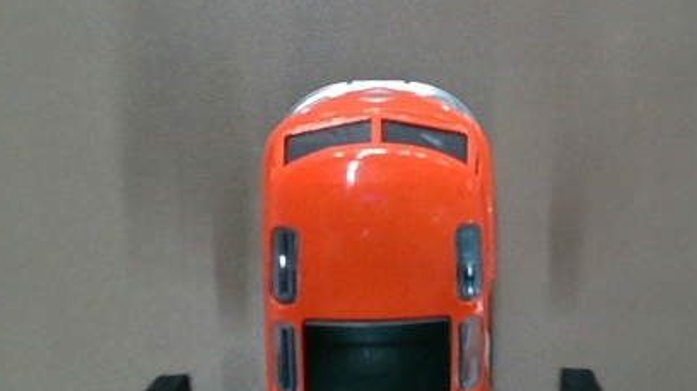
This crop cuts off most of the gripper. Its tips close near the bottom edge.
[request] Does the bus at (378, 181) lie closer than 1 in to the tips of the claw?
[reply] No
